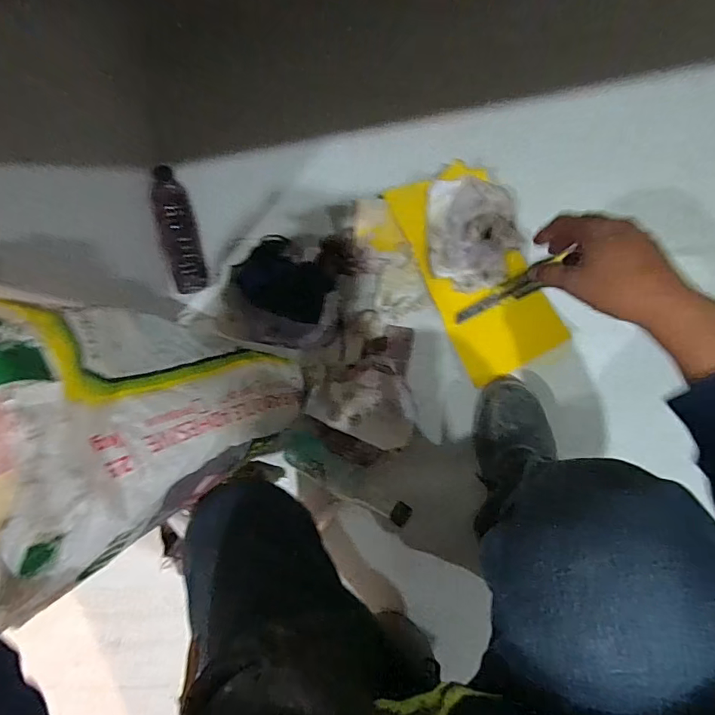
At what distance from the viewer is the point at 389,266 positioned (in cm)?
71.5

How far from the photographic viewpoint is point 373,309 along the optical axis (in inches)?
28.48

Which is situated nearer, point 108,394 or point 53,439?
point 53,439

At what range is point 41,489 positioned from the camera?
1.032 ft

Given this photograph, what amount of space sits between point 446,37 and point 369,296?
21.57 inches

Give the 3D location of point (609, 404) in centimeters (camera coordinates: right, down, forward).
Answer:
(37.4, 7.0, 68.5)

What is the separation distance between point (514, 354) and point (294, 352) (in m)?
0.332

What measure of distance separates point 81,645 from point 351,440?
0.634 m

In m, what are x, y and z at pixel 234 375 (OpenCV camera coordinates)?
(-0.161, 0.024, 0.603)

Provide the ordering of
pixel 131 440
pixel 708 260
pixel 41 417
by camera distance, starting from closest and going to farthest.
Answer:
pixel 41 417
pixel 131 440
pixel 708 260

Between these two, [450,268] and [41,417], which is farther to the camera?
[450,268]

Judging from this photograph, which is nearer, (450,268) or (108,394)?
(108,394)

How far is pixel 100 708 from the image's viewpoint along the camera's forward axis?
808mm

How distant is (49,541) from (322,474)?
391mm

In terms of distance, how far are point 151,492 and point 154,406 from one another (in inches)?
3.84

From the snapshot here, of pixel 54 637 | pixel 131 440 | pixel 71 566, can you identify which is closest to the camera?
pixel 71 566

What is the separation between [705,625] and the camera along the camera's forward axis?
0.200 m

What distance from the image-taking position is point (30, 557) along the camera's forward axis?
0.324m

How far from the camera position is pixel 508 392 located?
2.148 ft

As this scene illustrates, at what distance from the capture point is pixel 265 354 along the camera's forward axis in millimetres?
685

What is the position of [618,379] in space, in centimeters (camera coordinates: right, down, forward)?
(38.2, 3.3, 67.7)

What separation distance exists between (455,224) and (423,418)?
0.297m

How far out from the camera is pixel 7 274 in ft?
1.566
